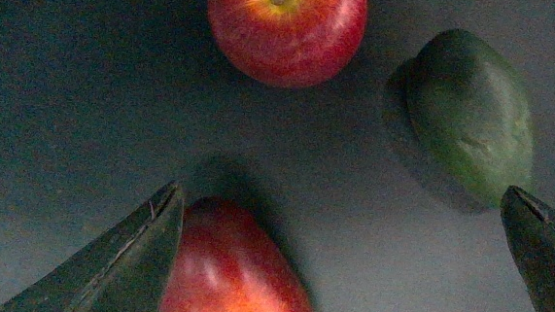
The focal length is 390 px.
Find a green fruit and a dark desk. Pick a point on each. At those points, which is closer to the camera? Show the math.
Green fruit: at (470, 116), depth ≈ 18.6 cm
Dark desk: at (96, 95), depth ≈ 23.3 cm
Depths: 18.6 < 23.3
Closer to the camera: green fruit
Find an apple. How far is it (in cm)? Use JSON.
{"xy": [287, 5], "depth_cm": 17.4}
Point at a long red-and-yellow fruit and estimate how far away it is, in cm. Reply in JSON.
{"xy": [238, 277], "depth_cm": 17.7}
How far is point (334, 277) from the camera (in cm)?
21.8
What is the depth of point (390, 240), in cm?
22.0
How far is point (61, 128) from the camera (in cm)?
23.0
